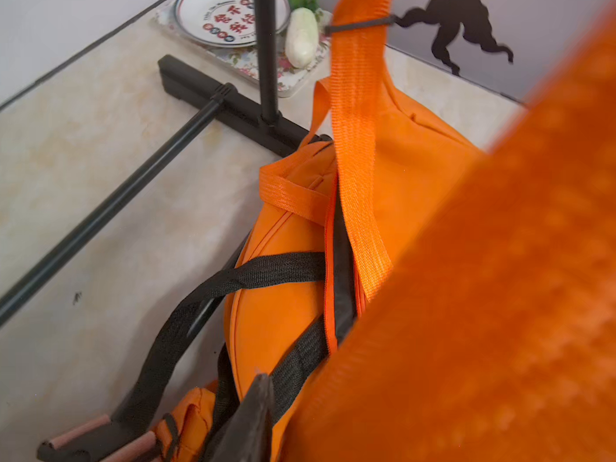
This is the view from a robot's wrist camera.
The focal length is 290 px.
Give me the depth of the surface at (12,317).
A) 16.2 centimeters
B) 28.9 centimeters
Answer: B)
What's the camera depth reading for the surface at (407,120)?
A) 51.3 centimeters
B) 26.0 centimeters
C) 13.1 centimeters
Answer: B)
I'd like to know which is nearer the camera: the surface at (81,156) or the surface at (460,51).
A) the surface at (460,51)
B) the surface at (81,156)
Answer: B)
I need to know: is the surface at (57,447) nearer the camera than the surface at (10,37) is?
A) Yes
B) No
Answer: A)
